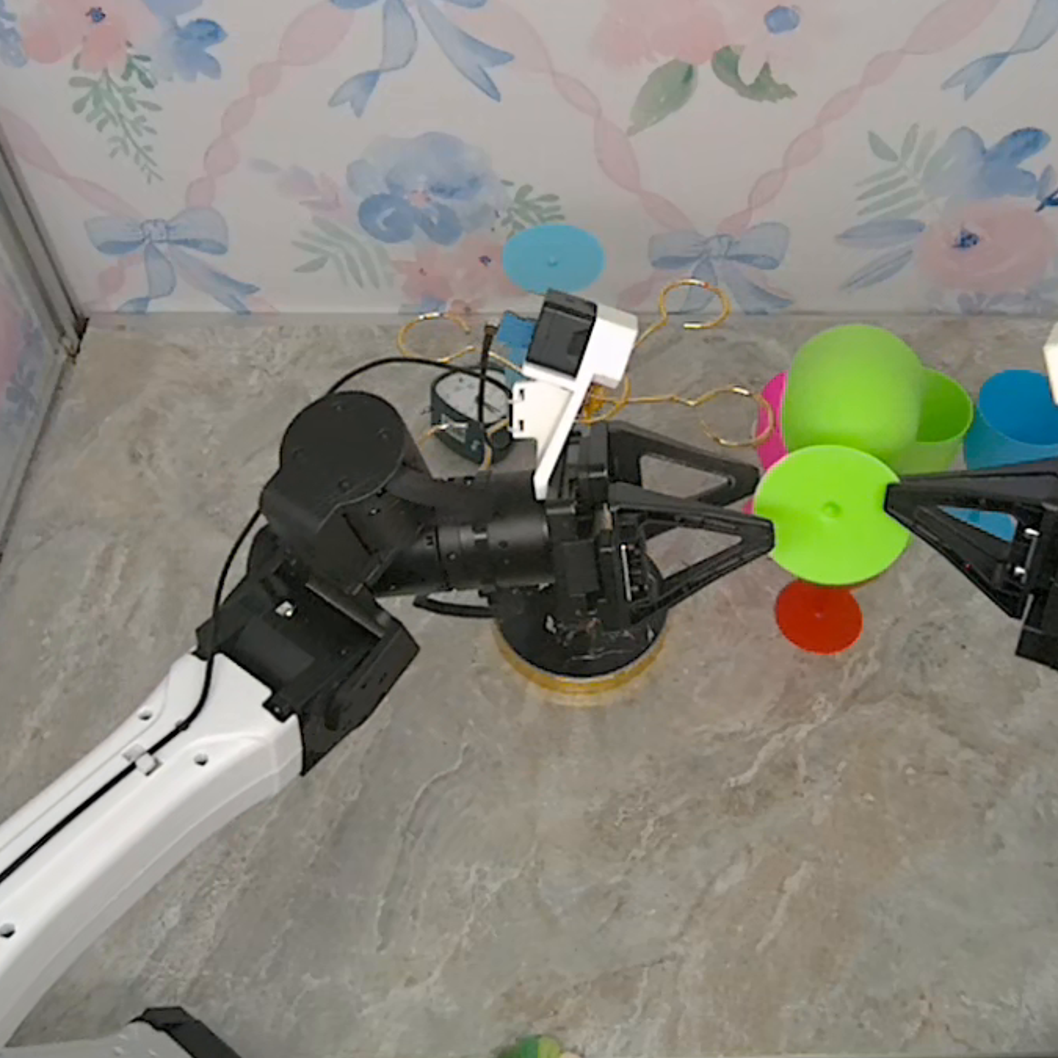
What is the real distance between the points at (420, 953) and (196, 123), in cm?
74.1
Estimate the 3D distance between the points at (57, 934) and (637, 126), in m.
0.855
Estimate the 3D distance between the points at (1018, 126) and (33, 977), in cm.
103.6
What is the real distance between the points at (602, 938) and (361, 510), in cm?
50.4
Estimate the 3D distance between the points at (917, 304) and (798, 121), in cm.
27.7
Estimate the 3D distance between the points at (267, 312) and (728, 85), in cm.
54.5
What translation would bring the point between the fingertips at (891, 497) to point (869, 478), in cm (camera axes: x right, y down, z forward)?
-1.1, -0.9, -0.3
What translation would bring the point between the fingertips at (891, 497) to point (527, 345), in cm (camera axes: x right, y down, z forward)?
-17.1, -7.1, -1.3
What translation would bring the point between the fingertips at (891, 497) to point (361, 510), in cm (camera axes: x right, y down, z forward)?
-23.9, 0.2, -6.4
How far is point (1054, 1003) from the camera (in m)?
0.822
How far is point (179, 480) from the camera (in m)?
1.101
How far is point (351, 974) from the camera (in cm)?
83.1
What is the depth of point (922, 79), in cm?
105.1
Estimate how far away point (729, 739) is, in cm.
94.6
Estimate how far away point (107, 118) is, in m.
1.077
